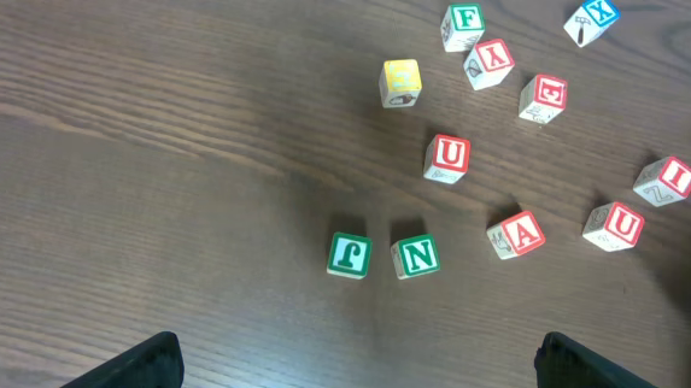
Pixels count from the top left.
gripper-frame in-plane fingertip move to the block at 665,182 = 276 mm to the right / 52 mm down.
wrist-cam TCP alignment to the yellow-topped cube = 39 mm to the right / 27 mm up.
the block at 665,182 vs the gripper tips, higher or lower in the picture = Higher.
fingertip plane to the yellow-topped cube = 293 mm.
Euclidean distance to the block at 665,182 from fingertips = 379 mm.
